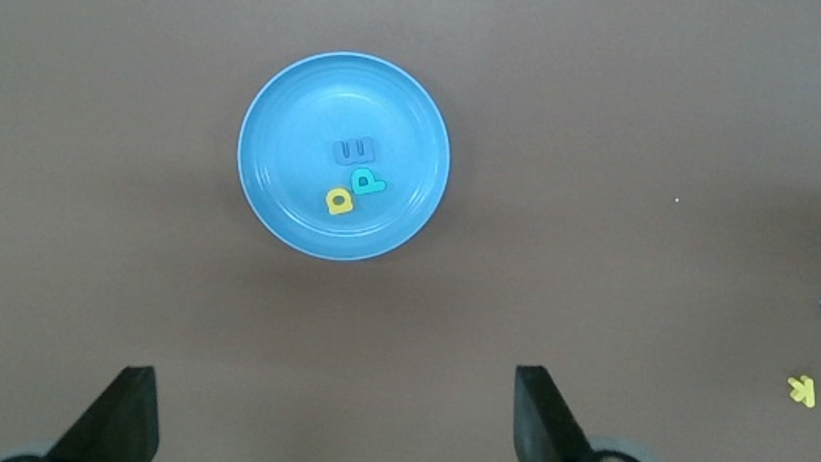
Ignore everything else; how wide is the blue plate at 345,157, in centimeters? Roughly 19.7 centimeters.
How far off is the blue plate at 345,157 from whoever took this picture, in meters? Roughly 0.589 meters.
